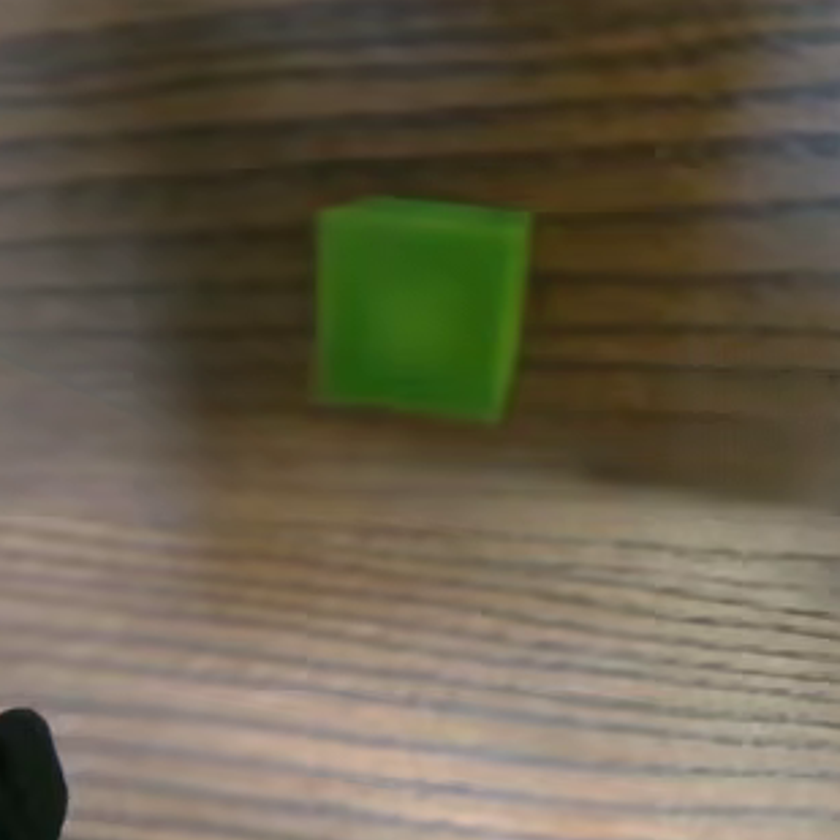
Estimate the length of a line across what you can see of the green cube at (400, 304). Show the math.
Real size ~ 2.8 cm
Edges: (319, 296), (519, 318)
Apparent size = sqrt((519 - 319)**2 + (318 - 296)**2) = 201 px
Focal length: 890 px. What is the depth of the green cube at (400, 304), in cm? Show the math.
Depth = focal length * real size / apparent size = 890 * 2.8 / 201 = 12.4 cm
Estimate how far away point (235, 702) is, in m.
0.180
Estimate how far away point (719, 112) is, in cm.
13.0
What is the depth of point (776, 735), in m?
0.169
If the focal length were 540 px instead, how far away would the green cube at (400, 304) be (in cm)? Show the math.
Depth = focal length * real size / apparent size = 540 * 2.8 / 201 = 7.5 cm
